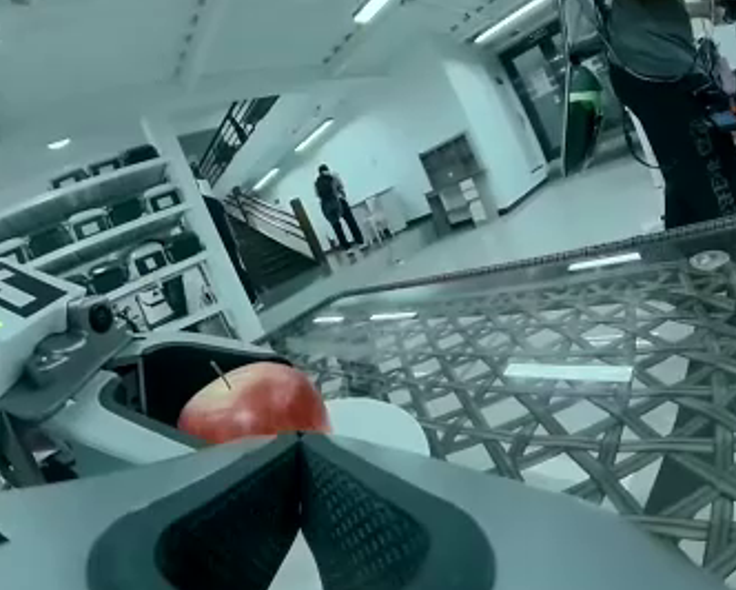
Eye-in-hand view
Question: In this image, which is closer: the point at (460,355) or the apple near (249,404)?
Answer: apple near (249,404)

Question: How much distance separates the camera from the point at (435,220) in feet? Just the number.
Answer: 17.2

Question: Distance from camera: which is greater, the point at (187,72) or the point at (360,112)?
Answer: point at (360,112)

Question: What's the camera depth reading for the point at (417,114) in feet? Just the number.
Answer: 15.3

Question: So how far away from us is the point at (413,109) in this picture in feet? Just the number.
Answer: 15.3

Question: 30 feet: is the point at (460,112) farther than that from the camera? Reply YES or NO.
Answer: NO

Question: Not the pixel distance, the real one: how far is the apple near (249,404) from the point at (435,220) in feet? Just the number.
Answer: 17.6

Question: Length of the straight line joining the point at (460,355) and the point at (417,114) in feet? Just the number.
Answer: 17.1

